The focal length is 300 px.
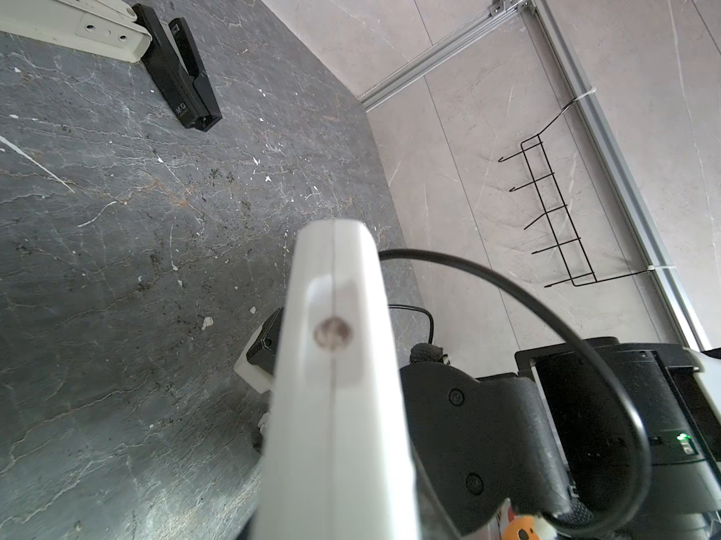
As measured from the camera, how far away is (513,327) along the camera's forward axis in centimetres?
76.1

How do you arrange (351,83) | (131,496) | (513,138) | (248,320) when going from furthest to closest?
(351,83)
(513,138)
(248,320)
(131,496)

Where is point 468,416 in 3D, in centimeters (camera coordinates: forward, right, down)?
(12.3, 4.2, 5.3)

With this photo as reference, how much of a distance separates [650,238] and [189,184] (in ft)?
2.687

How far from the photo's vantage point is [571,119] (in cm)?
69.7

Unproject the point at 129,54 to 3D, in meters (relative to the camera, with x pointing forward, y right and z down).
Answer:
(0.253, -0.206, -0.180)

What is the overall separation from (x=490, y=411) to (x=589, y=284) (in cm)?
73.0

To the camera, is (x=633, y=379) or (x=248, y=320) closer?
(x=633, y=379)

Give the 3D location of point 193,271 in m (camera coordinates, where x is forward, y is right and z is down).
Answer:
(0.260, -0.146, 0.000)

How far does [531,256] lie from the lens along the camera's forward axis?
0.741 meters

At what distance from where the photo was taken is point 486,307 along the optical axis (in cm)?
78.7

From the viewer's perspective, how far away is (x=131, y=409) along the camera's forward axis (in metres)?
0.197

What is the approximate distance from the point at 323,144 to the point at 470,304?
0.528 meters

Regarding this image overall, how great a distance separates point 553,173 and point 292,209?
2.093 feet

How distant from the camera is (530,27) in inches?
28.68

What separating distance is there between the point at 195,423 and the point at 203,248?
0.136 m

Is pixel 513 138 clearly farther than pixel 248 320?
Yes

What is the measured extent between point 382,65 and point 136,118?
72.6cm

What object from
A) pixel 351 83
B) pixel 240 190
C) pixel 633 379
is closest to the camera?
pixel 633 379

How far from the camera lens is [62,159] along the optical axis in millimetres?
197

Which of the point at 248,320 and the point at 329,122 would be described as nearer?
the point at 248,320

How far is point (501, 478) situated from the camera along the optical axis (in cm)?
11.3

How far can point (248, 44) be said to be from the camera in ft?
1.427
